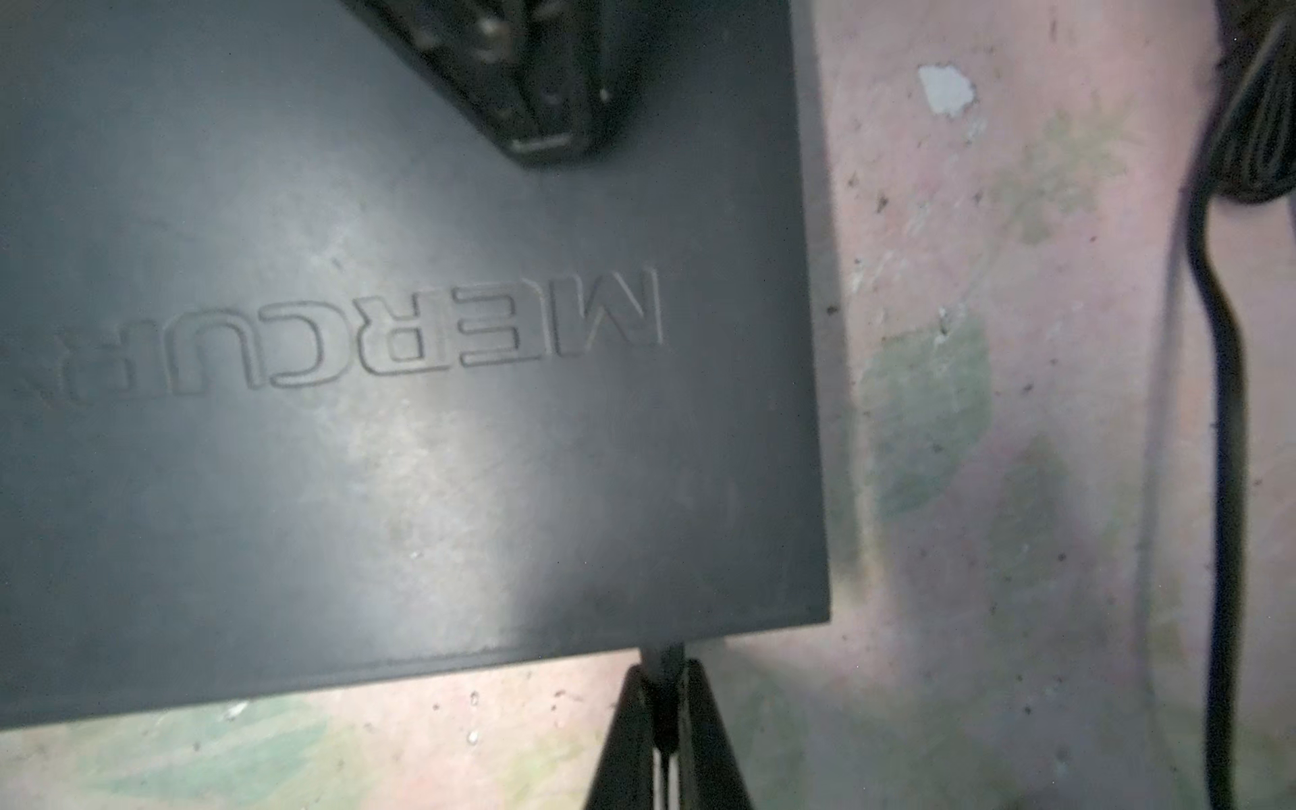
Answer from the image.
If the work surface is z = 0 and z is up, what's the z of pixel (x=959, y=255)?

Roughly 0mm.

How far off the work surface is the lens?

Roughly 97mm.

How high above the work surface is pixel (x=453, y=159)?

Roughly 17mm.

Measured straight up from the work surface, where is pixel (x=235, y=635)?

Roughly 17mm.

